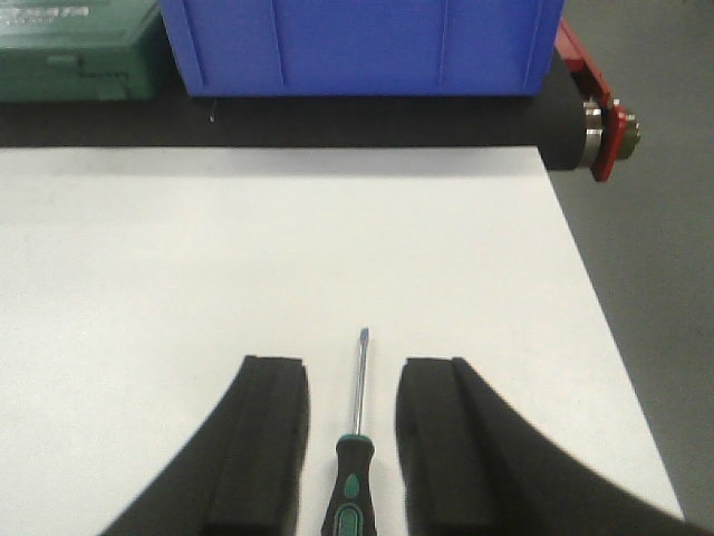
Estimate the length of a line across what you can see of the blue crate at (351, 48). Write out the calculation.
Real size ~ 44.1 cm
Endpoints: (173, 48), (552, 48)
Apparent size = 552 - 173 = 379 px
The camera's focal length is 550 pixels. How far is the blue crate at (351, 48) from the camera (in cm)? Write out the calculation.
Distance from the camera = focal length * real size / apparent size = 550 * 44.1 / 379 = 64.0 cm
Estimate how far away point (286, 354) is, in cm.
44.2
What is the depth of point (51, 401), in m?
0.416
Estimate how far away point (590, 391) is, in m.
0.409
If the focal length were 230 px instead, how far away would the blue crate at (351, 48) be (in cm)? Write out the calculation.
Distance from the camera = focal length * real size / apparent size = 230 * 44.1 / 379 = 26.8 cm
